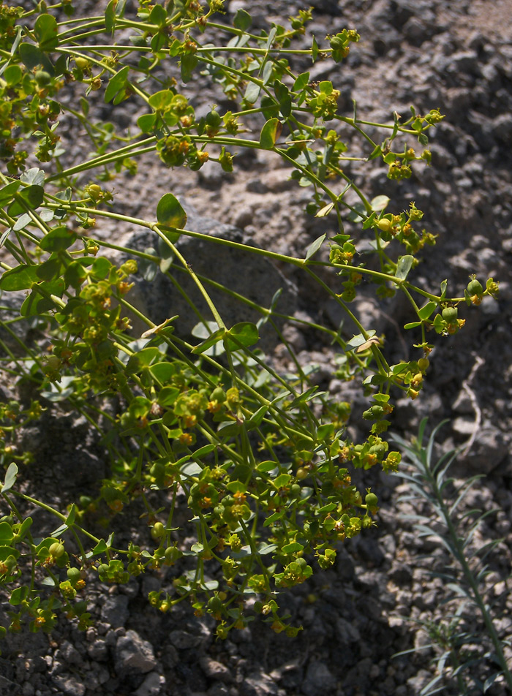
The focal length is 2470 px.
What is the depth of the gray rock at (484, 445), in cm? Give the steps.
Endpoints: (487, 420), (487, 474)
Physical size: about 2.0 cm
Size in pixels = 474 - 420 = 54 px
Depth = focal length * physical size / size in pixels = 2470 * 2.0 / 54 = 91.5 cm
